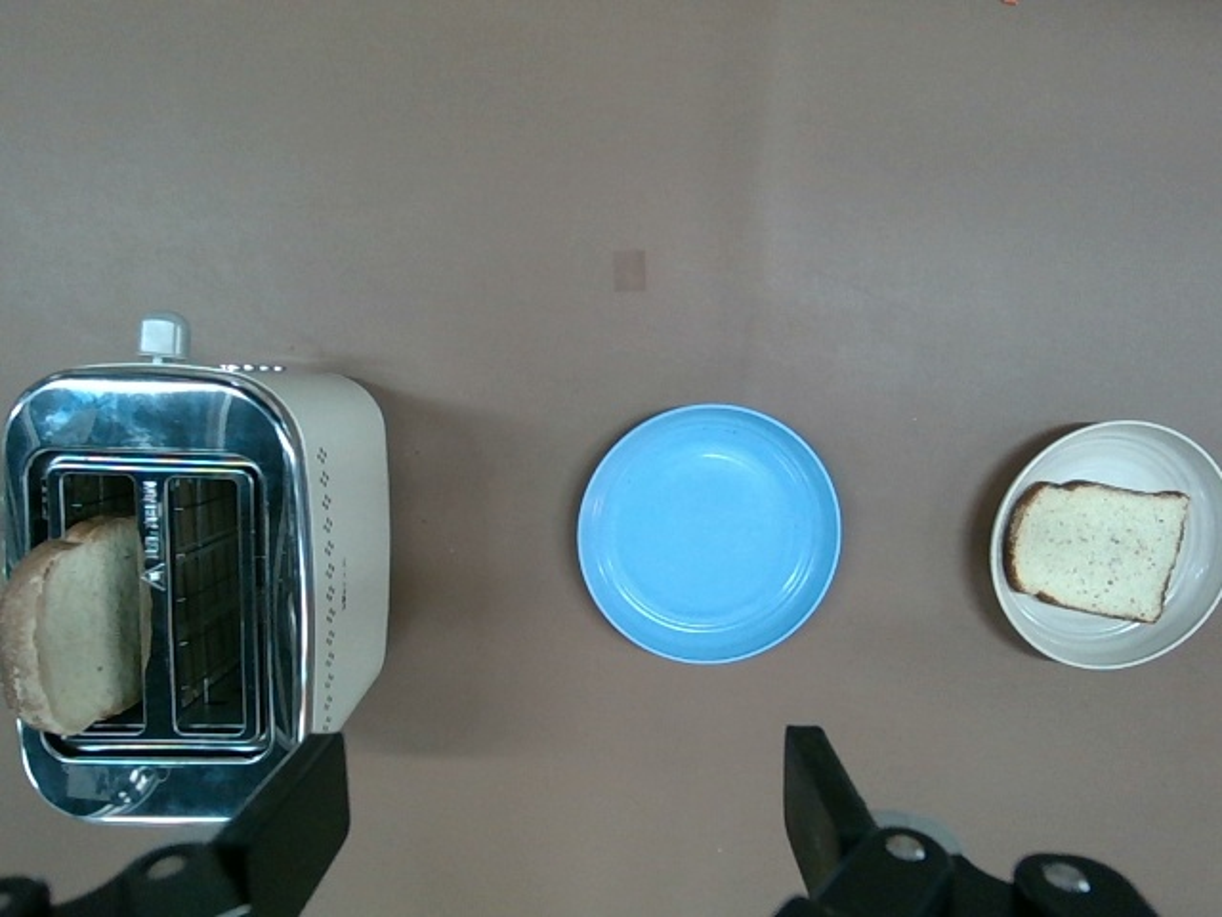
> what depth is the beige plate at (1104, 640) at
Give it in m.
The depth is 0.587 m.
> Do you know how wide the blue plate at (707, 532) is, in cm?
I'd say 20.0 cm.
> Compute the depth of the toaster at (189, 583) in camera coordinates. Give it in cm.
I'd say 39.3 cm.
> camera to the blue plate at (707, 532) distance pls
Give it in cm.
56.8 cm from the camera.
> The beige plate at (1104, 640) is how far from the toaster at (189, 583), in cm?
About 65.4 cm, straight-line.
